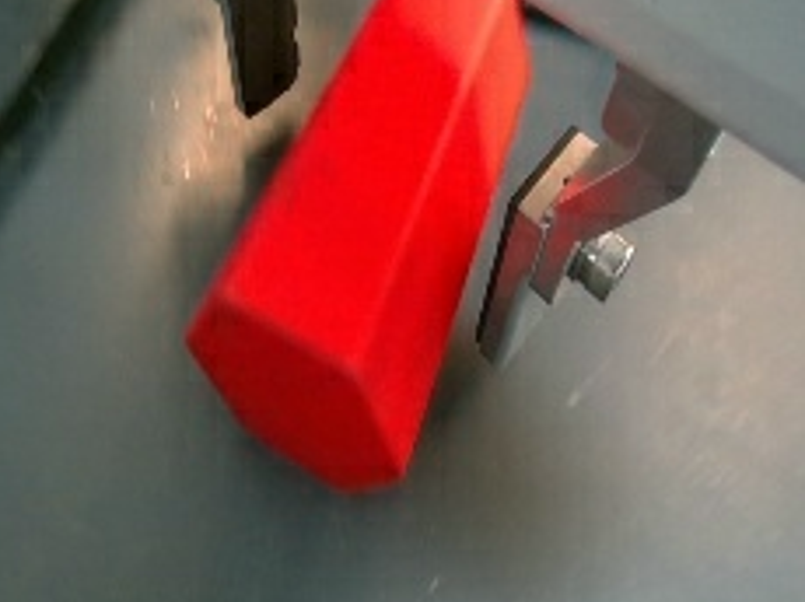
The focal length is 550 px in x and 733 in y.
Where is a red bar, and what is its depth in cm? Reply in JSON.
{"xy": [327, 323], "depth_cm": 9.4}
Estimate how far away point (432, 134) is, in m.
0.12
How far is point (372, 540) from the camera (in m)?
0.12
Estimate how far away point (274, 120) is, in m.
0.18
